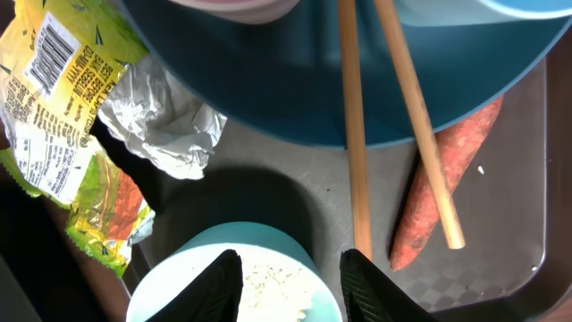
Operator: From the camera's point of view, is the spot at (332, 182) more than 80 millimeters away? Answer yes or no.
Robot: yes
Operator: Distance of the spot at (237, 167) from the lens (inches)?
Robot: Its depth is about 7.1 inches.
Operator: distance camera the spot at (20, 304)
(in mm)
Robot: The depth is 162 millimeters.
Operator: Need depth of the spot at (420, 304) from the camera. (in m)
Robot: It's about 0.213 meters away.
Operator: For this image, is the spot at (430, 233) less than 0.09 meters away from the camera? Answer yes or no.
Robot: no
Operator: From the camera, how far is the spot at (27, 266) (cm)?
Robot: It's about 16.6 centimeters away.
